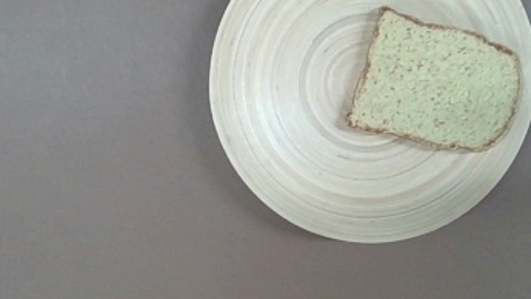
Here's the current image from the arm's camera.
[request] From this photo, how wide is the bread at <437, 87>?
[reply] 141 millimetres
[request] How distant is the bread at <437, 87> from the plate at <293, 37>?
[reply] 144 millimetres
